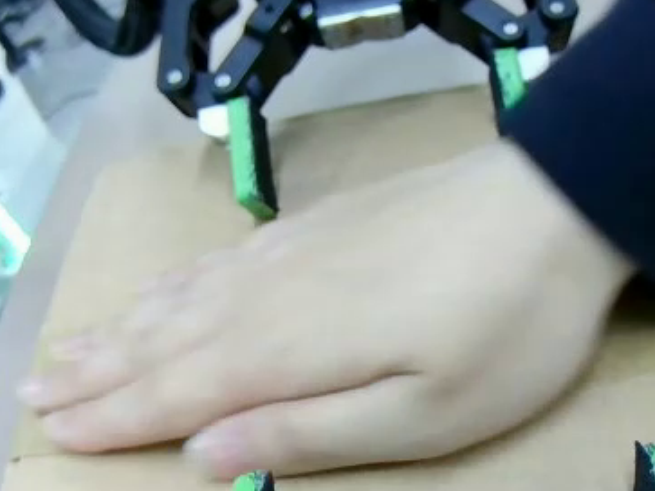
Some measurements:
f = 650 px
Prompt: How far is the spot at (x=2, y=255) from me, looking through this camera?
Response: 625mm.

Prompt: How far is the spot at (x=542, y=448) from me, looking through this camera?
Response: 146mm.

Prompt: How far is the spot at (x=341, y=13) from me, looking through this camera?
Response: 228mm.

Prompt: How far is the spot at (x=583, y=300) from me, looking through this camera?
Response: 146mm.

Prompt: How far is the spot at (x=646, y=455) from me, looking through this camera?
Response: 118mm.

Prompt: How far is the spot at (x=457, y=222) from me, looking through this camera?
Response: 152mm.

